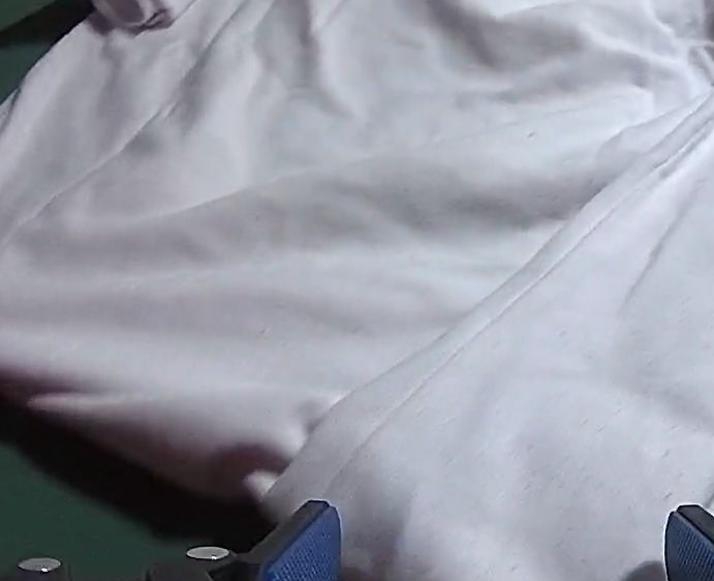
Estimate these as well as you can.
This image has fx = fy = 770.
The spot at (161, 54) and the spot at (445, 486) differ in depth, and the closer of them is the spot at (445, 486).
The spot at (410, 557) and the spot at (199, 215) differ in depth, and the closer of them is the spot at (410, 557).
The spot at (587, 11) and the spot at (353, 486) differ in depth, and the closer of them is the spot at (353, 486).
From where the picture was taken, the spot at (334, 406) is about 0.200 m away.
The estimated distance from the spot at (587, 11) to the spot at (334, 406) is 0.227 m.
